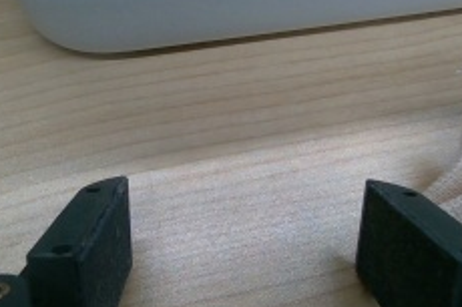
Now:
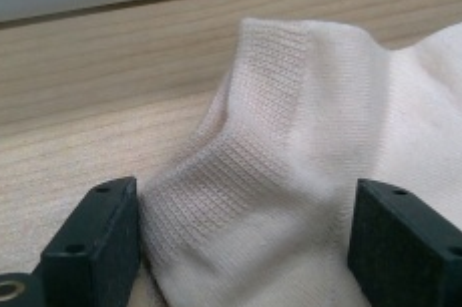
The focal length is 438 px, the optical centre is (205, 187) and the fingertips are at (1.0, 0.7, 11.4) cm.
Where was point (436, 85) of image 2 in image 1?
out of view
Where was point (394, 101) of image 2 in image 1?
out of view
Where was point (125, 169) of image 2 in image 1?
[355, 196]
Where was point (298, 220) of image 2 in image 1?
out of view
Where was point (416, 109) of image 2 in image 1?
out of view
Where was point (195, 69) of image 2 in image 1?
[406, 97]
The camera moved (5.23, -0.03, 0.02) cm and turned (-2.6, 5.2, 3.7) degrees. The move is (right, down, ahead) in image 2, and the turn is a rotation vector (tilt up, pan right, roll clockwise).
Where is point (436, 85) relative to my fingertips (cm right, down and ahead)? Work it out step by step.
Match in image 1: out of view, so can't triangulate
Depth by eye ≈ 13.0 cm
Right of the camera = (x - centre x) × depth / focal length = (436 - 205) × 13.0 / 438 = 6.9 cm
Down from the camera = (y - centre y) × depth / focal length = (85 - 187) × 13.0 / 438 = -3.0 cm
Offset = (right, down, depth) - fingertips = (6.9, -3.0, 13.0) - (1.0, 0.7, 11.4) = (5.9, -3.7, 1.6) cm
Between the fingers? no
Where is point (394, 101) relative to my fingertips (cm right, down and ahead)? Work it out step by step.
Match in image 1: out of view, so can't triangulate
Depth by eye ≈ 12.5 cm
Right of the camera = (x - centre x) × depth / focal length = (394 - 205) × 12.5 / 438 = 5.4 cm
Down from the camera = (y - centre y) × depth / focal length = (101 - 187) × 12.5 / 438 = -2.5 cm
Offset = (right, down, depth) - fingertips = (5.4, -2.5, 12.5) - (1.0, 0.7, 11.4) = (4.4, -3.2, 1.1) cm
Between the fingers? no
